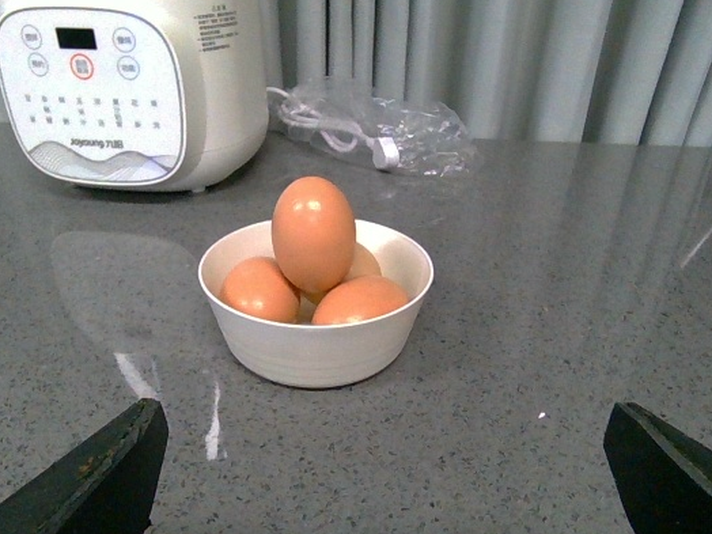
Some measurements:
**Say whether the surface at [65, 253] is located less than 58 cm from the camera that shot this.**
Yes.

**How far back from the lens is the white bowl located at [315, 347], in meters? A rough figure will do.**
0.24 m.

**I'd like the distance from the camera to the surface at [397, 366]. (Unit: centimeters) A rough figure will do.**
28 cm.

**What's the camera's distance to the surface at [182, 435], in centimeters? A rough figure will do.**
23 cm.

